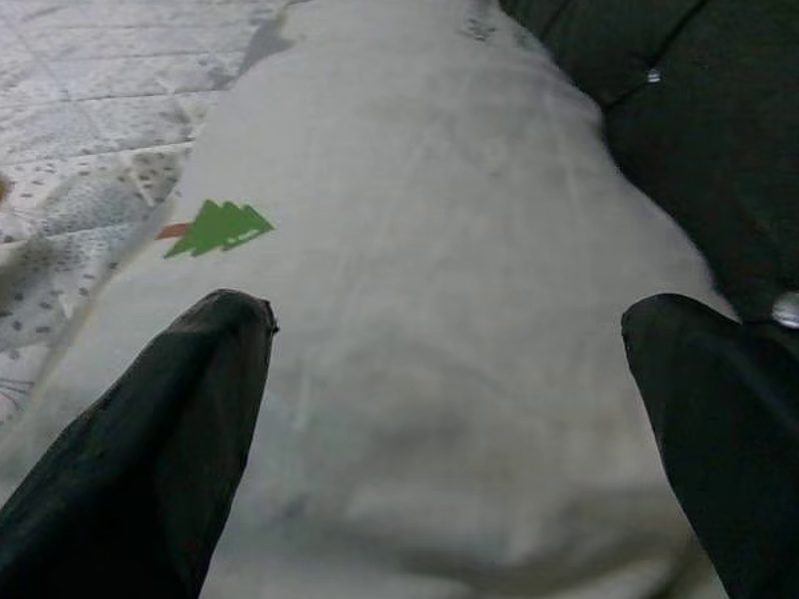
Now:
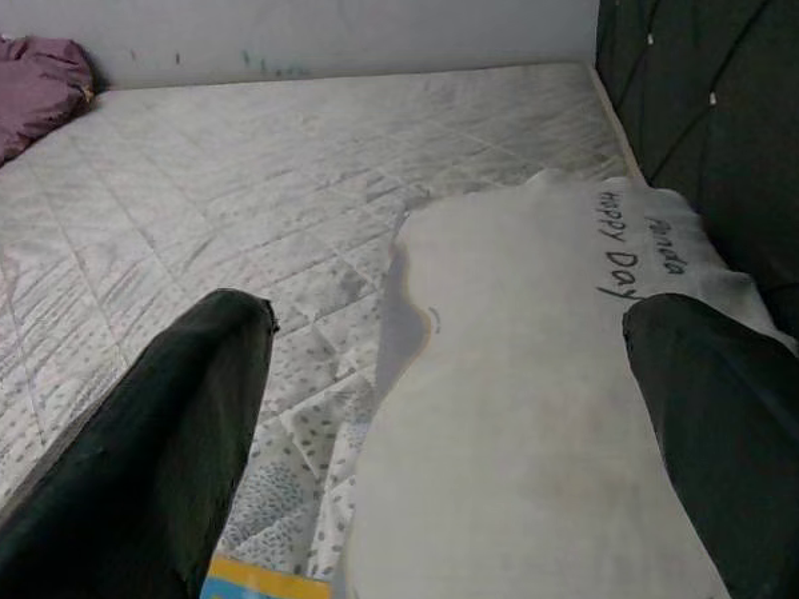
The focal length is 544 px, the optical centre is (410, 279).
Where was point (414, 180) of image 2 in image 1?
hidden
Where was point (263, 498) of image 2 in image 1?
[85, 206]
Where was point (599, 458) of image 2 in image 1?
[432, 103]
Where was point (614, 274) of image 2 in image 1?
[469, 28]
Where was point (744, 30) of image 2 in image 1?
out of view
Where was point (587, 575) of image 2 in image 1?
[403, 160]
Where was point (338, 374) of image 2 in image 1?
[190, 135]
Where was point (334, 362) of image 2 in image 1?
[187, 128]
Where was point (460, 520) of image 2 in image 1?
[296, 132]
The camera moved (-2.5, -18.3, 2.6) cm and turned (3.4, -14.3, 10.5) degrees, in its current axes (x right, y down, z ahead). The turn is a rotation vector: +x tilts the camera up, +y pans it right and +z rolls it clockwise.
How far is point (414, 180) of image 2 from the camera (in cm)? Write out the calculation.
Match in image 1: hidden, so can't triangulate
Depth by eye ~ 88.3 cm
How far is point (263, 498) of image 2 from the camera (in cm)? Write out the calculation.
Match in image 1: (85, 206)
Lens distortion: small
With the camera's turn undone = (85, 206) rotated by (-3.4, 14.3, -10.5) degrees = (244, 287)
Parallax in y = 287 - 498 = -211 px
Pixels from centre = 287 - 279 = 8 px
Depth = (focal length * move down - pixels from centre * move ahead) / parallax = (544 * (-18.3) - 8 * 2.6) / (-211) = (-9955.2 - 20.8) / (-211) = -9976 / (-211) = 47.3 cm
